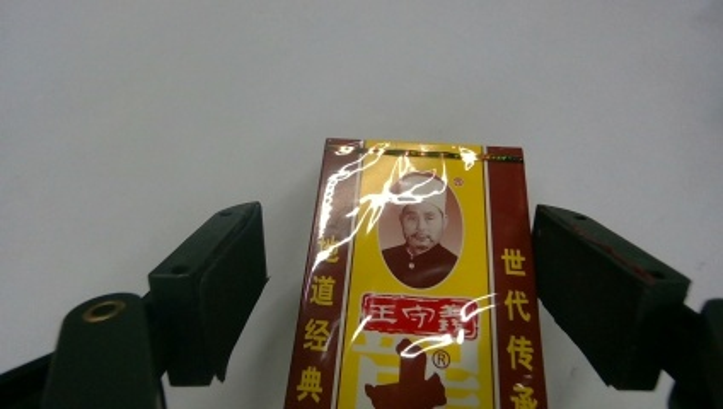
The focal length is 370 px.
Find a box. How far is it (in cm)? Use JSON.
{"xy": [418, 338], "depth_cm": 8.8}
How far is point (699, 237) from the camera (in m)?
0.12
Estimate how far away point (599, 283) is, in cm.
6.9
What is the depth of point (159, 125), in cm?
14.8
